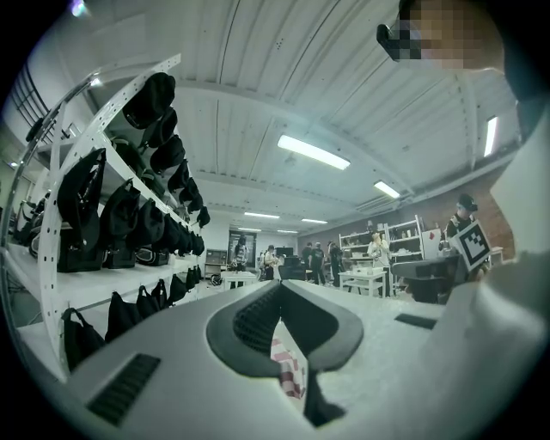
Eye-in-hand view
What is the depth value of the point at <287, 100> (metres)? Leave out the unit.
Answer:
1.24
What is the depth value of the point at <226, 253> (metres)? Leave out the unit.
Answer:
4.81
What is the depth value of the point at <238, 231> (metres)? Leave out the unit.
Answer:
4.98
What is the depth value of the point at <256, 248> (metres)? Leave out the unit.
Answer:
4.89
